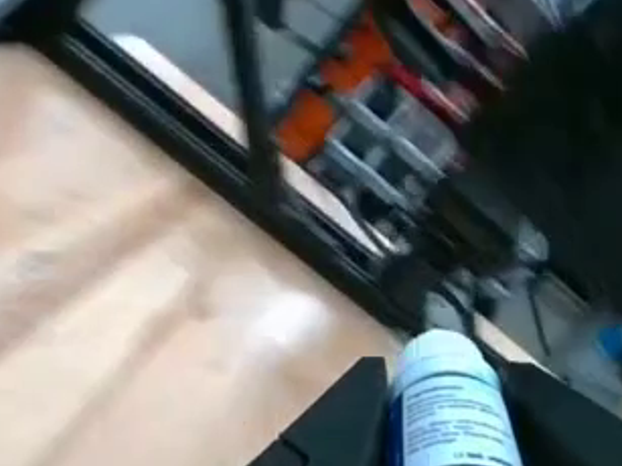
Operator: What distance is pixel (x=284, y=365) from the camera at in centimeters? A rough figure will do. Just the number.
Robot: 42
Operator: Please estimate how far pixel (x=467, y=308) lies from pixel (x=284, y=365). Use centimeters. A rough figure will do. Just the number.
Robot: 22
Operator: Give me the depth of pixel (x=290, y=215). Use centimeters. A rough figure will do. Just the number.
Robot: 55
